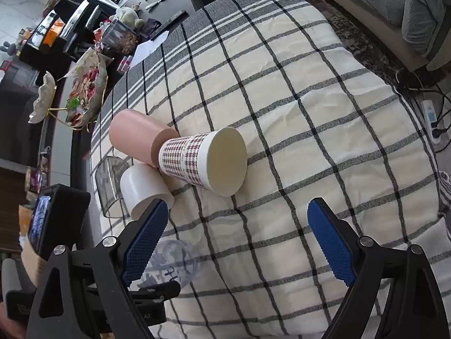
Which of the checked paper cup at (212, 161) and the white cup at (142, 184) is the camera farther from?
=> Probably the white cup.
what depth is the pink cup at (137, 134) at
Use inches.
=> Looks like 9.8in.
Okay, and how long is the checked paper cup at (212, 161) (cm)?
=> Approximately 10.0cm.
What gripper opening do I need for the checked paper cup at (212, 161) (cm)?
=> Something like 6.0cm.
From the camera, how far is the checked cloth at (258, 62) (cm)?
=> It's about 26.3cm away.
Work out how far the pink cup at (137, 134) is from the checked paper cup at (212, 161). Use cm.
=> That's roughly 13.4cm.
